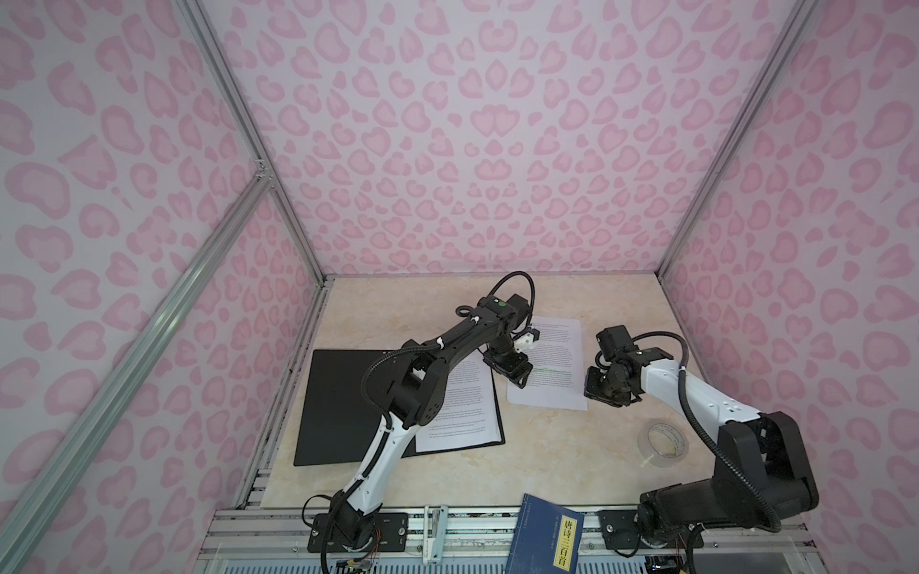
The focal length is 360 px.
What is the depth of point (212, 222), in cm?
77.5
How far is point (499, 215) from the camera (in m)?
1.09
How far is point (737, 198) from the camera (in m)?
0.93
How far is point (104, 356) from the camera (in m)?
0.55
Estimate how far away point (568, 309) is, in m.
1.14
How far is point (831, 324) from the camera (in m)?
0.71
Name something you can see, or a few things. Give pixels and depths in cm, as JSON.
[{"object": "aluminium diagonal frame bar", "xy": [109, 398], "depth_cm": 51.9}, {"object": "clear tape roll", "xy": [655, 448], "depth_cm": 82.2}]
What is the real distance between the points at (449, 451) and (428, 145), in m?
0.77
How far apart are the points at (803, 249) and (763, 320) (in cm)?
18.6
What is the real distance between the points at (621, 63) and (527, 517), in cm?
100.9
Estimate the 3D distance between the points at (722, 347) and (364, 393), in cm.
98.1
